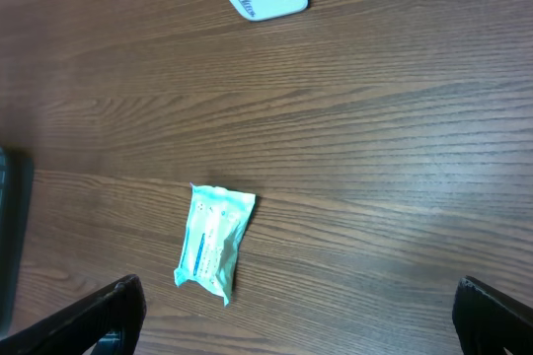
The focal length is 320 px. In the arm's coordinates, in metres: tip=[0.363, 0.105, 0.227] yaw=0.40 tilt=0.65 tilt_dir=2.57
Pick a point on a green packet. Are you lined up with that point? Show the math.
Green packet: at (222, 206)
Spot straight below the gripper: (392, 233)
Gap right in the picture ≈ -0.185 m
Gap up in the picture ≈ 0.024 m
Picture right, in the arm's axes = (cos(yaw), sin(yaw)) = (cos(0.40), sin(0.40)) = (0.921, 0.389)
Picture up, in the arm's axes = (-sin(yaw), cos(yaw)) = (-0.389, 0.921)
Move = gap right × picture right + gap up × picture up = -0.185 × (0.921, 0.389) + 0.024 × (-0.389, 0.921) = (-0.180, -0.050) m
Target = tip + move = (0.363, 0.105) + (-0.180, -0.050) = (0.183, 0.055) m
Distance to move = √((-0.180)² + (-0.050)²) = 0.187 m
Lined up (within 0.02 m)? 0.187 ≥ 0.02, so no
